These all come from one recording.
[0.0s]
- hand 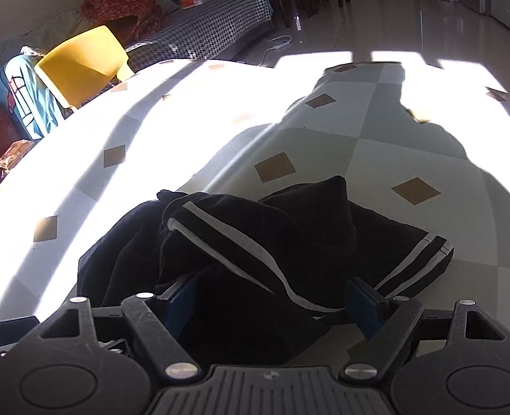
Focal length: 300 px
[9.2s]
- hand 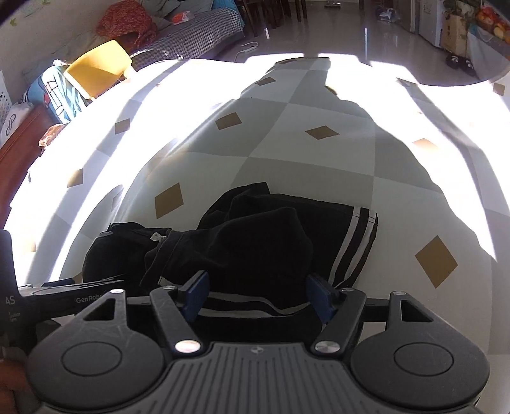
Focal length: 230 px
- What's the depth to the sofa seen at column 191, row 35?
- around 1.061 metres
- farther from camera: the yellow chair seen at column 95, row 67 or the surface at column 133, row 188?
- the yellow chair seen at column 95, row 67
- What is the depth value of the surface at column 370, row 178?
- around 0.268 metres
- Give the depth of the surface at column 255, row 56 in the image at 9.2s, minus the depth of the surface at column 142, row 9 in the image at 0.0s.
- 0.307 metres
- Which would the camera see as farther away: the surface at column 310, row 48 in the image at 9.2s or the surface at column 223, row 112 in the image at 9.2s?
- the surface at column 310, row 48 in the image at 9.2s
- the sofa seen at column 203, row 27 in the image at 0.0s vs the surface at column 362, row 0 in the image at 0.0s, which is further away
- the surface at column 362, row 0 in the image at 0.0s
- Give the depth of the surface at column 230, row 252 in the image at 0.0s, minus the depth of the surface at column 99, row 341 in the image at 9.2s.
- 0.099 metres
